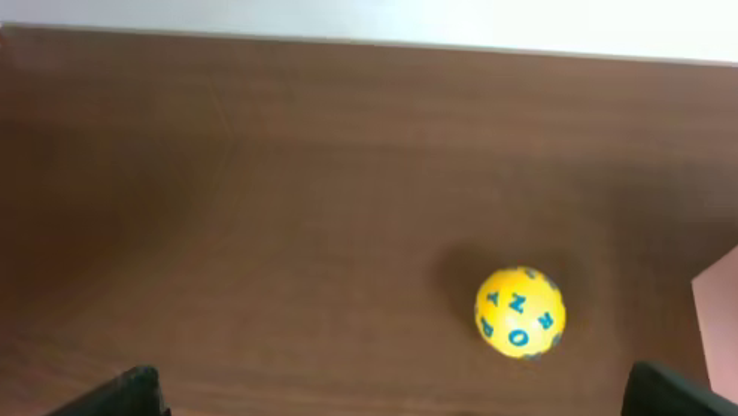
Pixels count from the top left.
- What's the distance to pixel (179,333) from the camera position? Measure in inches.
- approx. 15.7 inches
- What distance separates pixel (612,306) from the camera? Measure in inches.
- approx. 15.1 inches
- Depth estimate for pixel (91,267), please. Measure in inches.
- approx. 17.1 inches
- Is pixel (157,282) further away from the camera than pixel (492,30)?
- no
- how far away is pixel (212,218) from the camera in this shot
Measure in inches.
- approx. 17.9 inches
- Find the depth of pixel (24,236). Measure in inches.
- approx. 18.0 inches
